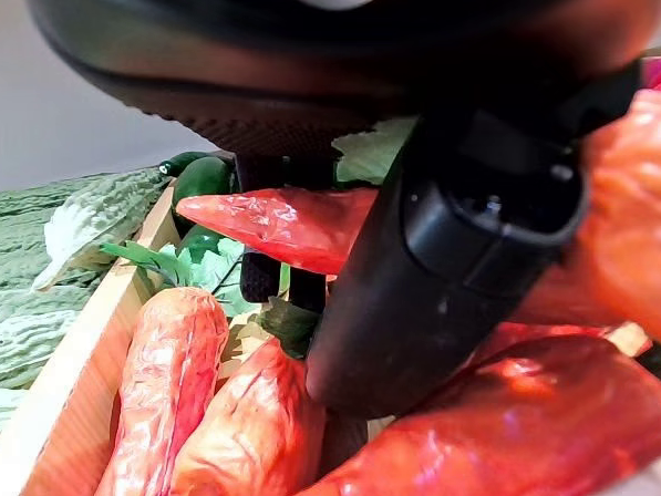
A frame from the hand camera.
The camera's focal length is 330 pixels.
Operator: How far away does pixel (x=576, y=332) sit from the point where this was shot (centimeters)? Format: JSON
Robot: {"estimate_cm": 7.3}
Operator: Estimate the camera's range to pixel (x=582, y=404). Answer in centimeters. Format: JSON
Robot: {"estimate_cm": 6.2}
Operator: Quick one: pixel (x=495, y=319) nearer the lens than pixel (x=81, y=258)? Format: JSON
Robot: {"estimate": true}
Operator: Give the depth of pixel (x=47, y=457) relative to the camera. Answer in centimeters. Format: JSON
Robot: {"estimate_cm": 8.8}
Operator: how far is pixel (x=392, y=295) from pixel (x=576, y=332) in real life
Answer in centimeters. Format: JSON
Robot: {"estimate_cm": 4.9}
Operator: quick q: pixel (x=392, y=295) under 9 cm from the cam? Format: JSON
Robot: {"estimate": true}
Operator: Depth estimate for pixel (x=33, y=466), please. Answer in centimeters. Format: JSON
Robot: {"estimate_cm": 8.4}
